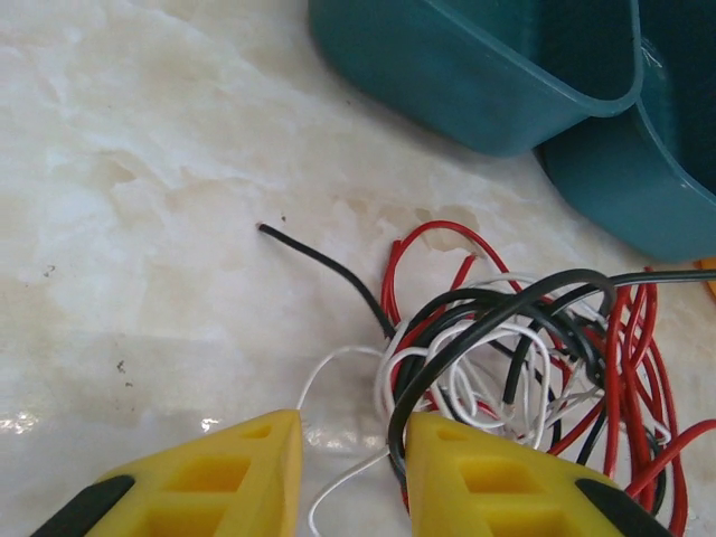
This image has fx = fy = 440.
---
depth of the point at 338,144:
7.9 inches
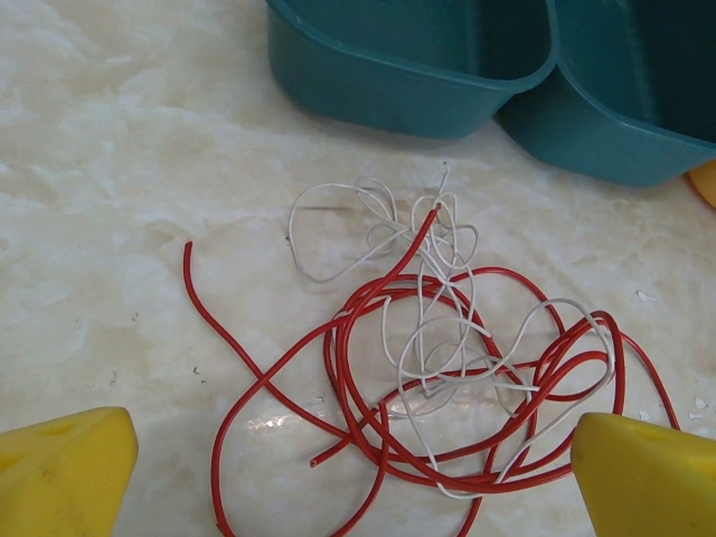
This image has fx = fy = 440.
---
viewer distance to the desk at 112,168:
8.6 inches
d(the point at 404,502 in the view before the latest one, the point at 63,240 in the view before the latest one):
5.8 inches
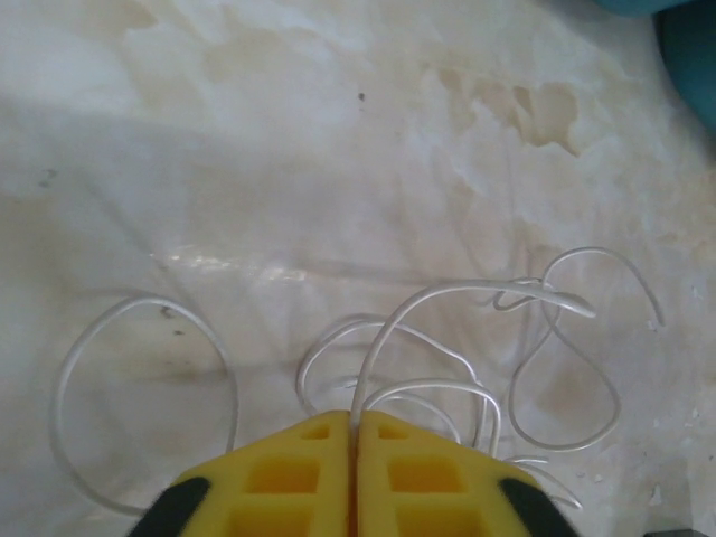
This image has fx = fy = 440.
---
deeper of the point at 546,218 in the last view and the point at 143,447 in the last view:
The point at 546,218 in the last view
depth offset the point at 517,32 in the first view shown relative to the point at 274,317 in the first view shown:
4.9 inches
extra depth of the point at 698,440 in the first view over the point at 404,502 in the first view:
4.1 inches
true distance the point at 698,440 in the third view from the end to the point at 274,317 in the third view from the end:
10.7 inches
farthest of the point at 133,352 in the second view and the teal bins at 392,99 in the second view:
The teal bins at 392,99 in the second view
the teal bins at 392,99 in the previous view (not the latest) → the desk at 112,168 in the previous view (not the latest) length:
5.8 inches
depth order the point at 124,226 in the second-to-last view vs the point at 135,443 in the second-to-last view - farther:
The point at 124,226 in the second-to-last view
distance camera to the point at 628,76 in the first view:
8.1 inches
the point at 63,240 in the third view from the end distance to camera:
5.5 inches
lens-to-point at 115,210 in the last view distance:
3.8 inches
